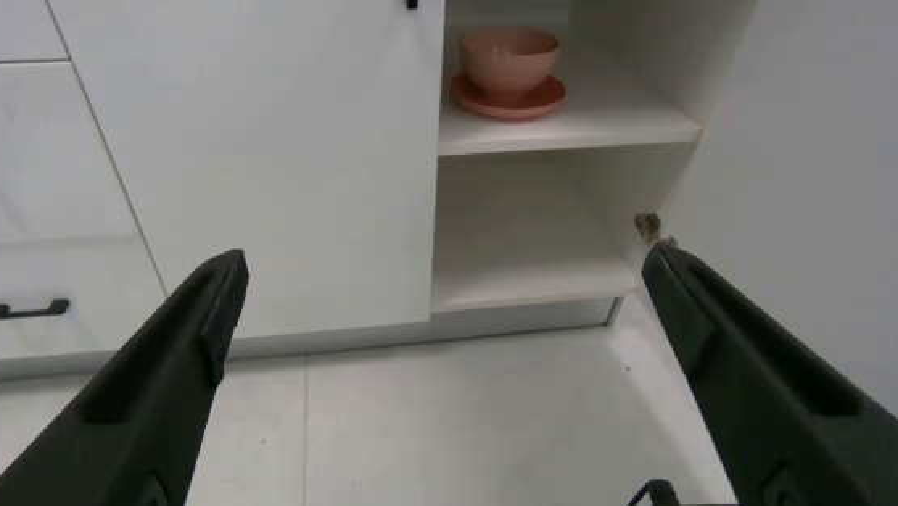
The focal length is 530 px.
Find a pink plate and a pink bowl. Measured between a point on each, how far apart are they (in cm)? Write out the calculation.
Pink plate: pixel (536, 103), depth ≈ 74.4 cm
Pink bowl: pixel (494, 63), depth ≈ 72.6 cm
Gap across the image ≈ 7.9 cm
Depth gap = 74.4 - 72.6 = 1.8 cm
Straight-line distance = sqrt(gap across the image^2 + depth gap^2) = sqrt(7.9^2 + 1.8^2) = 8.1 cm
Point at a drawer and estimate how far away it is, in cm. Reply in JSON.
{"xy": [0, 115], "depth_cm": 57.6}
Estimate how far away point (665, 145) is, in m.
0.806
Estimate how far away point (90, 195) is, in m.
0.649
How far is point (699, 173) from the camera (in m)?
0.747
